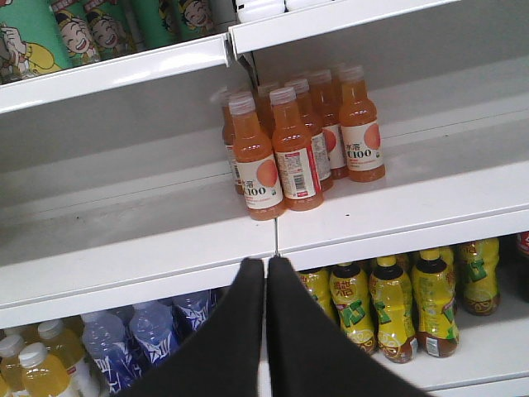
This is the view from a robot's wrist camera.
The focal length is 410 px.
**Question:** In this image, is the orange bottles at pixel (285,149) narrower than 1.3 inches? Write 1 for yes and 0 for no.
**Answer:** 0

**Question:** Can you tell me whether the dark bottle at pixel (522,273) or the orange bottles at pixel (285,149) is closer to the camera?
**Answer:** The orange bottles.

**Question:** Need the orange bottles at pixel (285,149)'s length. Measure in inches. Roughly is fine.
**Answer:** About 8 inches.

